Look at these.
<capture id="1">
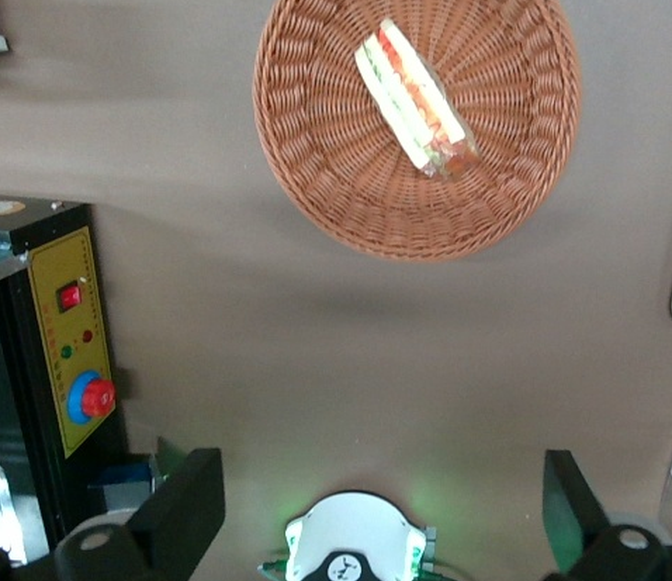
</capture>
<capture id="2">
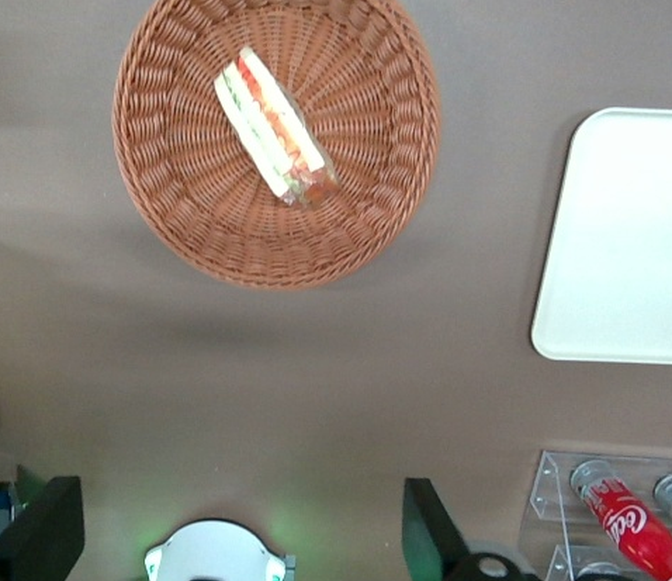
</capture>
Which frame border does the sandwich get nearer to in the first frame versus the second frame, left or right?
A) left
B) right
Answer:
B
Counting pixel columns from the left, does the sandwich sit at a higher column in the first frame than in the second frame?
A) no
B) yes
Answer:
B
